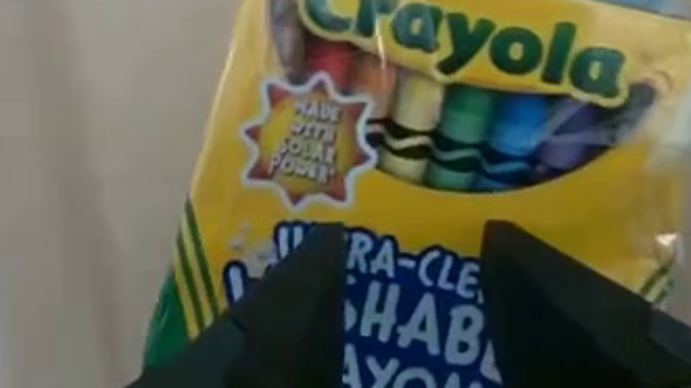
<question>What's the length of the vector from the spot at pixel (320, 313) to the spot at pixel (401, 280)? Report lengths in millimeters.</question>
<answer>~25 millimetres.</answer>
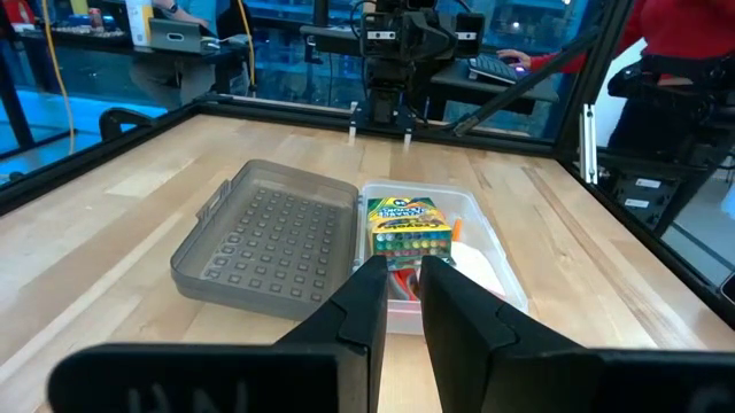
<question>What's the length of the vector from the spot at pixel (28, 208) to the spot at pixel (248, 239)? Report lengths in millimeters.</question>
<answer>~239 millimetres.</answer>
